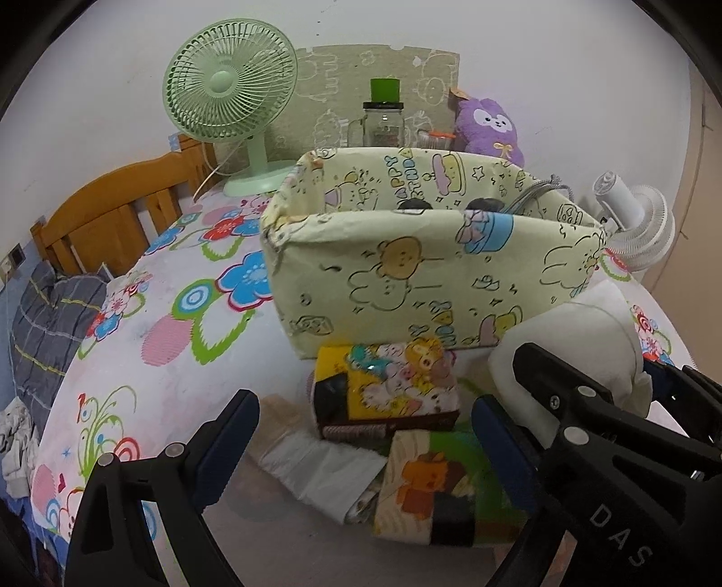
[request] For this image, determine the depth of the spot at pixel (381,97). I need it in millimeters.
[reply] approximately 367 millimeters
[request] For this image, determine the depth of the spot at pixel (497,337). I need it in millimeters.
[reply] approximately 169 millimeters
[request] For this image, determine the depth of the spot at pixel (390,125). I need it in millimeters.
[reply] approximately 393 millimeters
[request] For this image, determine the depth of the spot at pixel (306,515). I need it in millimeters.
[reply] approximately 110 millimeters
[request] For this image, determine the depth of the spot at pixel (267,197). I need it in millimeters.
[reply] approximately 401 millimeters
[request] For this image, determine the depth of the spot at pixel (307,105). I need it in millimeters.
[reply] approximately 465 millimeters
